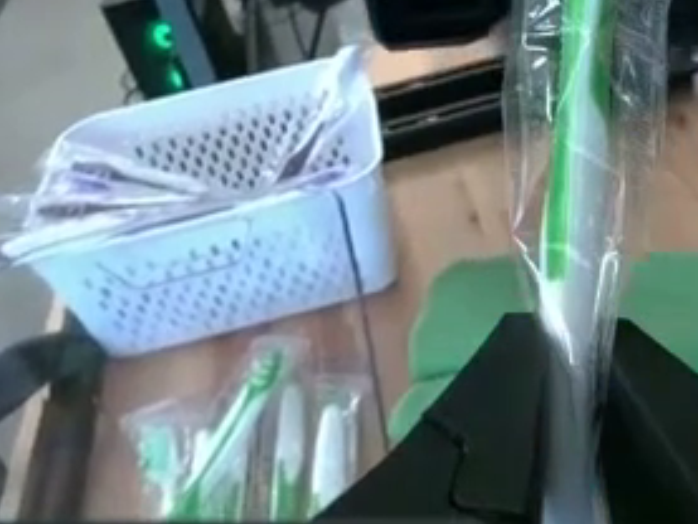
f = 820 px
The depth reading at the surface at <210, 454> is 39.0 centimeters.
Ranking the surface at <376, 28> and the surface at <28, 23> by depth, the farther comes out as the surface at <28, 23>.
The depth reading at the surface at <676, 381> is 8.1 centimeters.
